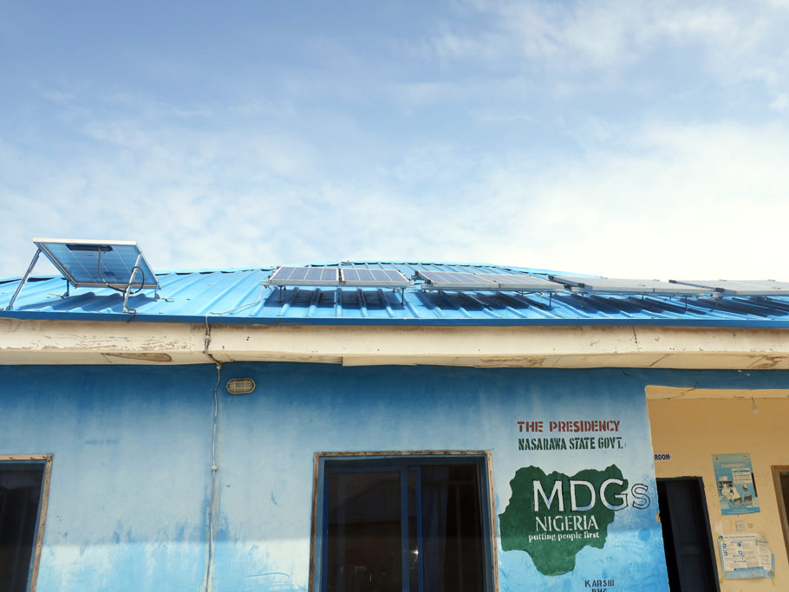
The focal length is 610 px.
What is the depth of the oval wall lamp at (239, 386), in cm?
608.6
